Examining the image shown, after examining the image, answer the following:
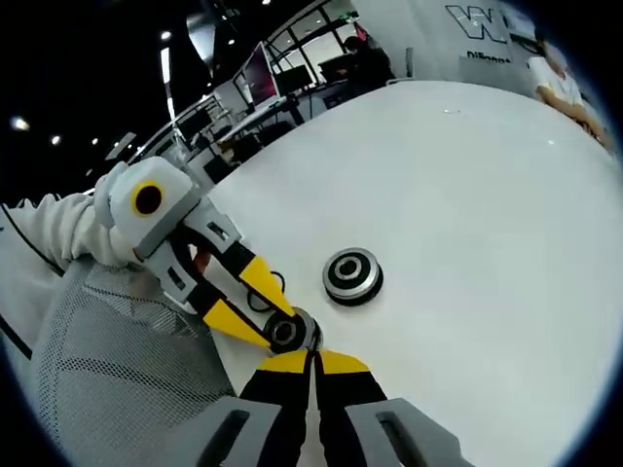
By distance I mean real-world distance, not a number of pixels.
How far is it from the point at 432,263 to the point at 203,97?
16.253 ft

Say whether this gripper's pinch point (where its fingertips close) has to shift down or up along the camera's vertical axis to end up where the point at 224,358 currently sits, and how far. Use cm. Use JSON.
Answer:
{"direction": "down", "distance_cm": 4.1}

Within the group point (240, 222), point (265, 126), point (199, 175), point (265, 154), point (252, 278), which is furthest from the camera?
point (199, 175)

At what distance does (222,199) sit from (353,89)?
1.882 metres

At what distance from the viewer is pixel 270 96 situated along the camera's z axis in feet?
1.826

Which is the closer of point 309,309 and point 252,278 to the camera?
point 252,278

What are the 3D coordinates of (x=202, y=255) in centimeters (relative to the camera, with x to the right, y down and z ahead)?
(-10.8, 0.8, 18.1)

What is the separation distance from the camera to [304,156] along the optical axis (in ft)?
1.241

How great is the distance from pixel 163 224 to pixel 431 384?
0.218 meters

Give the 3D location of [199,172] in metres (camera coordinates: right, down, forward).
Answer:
(-1.740, -1.136, 2.629)

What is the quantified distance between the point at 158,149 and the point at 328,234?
5063 millimetres

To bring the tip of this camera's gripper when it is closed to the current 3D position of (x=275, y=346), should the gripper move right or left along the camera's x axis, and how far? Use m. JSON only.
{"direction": "left", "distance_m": 0.030}

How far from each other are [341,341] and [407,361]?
48 mm

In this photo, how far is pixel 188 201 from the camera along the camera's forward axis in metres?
0.144

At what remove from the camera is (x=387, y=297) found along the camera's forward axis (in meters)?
0.139

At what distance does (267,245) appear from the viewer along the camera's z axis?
23.7 centimetres

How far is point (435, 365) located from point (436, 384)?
0.51 inches

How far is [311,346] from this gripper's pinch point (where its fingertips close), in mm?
7

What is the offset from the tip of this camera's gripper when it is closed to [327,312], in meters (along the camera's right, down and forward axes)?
(0.006, -0.012, 0.026)

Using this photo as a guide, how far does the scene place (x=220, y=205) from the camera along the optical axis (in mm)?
398

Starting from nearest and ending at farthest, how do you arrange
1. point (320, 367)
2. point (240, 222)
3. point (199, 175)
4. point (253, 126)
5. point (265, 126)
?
point (320, 367) → point (240, 222) → point (253, 126) → point (265, 126) → point (199, 175)

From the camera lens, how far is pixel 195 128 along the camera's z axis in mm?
2228

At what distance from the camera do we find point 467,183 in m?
0.169

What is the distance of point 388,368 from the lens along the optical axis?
10.7 cm

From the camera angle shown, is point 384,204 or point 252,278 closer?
point 252,278

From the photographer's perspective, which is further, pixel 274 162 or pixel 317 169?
pixel 274 162

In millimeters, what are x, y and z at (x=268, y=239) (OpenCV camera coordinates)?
(-55, -9, 242)
